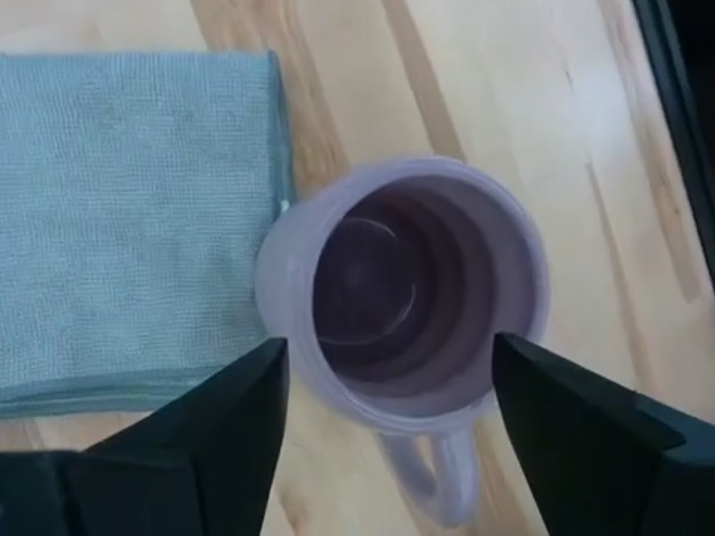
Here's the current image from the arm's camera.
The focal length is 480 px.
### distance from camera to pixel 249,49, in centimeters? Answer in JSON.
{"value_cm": 22.8}

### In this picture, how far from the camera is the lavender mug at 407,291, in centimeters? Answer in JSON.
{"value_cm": 22.9}

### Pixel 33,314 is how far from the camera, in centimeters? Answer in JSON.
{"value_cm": 19.3}

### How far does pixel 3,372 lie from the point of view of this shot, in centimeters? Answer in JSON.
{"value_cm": 18.8}

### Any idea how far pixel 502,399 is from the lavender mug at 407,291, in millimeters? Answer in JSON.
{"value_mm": 129}

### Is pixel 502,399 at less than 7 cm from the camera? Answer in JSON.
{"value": false}

